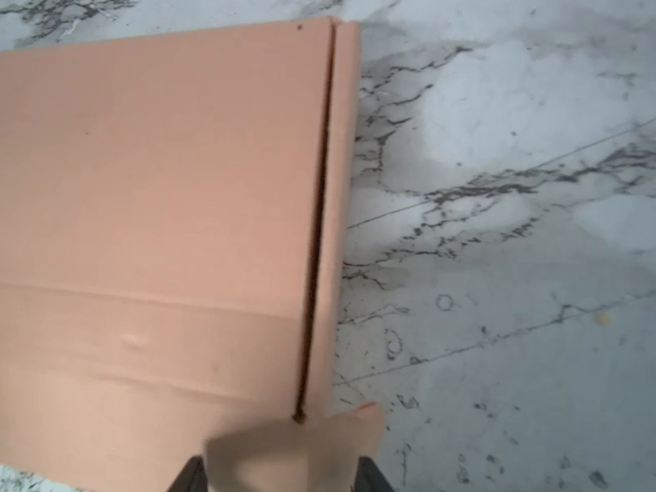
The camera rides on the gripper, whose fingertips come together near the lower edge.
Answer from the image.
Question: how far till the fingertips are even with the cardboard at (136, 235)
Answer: 36 mm

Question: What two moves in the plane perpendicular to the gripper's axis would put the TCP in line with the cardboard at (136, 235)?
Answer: left: 45 mm, then up: 53 mm

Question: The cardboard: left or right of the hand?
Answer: left

